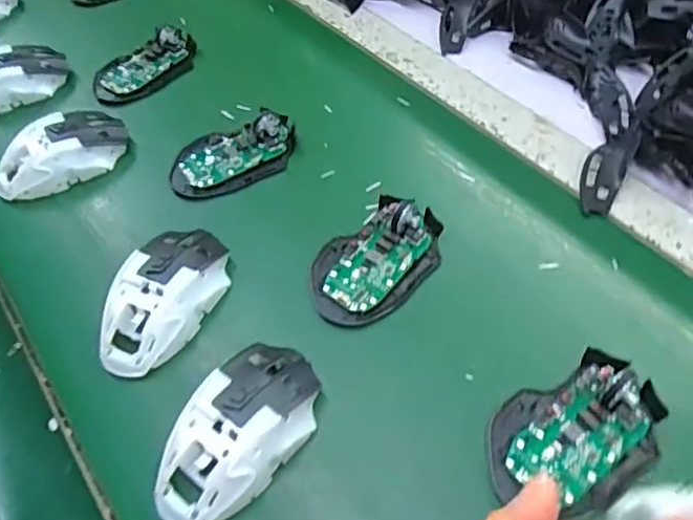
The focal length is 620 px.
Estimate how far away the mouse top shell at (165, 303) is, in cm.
45.1
